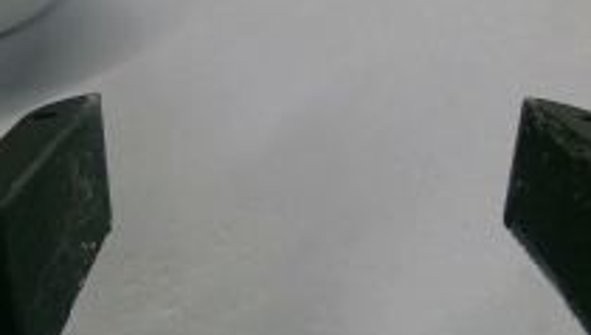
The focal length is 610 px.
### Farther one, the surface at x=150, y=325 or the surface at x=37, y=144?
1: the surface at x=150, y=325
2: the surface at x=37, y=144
1

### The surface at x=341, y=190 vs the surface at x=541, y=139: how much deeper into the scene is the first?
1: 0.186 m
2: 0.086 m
2

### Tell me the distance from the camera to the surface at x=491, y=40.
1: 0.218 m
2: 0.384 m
1

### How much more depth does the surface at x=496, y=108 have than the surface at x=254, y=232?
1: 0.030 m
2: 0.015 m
1

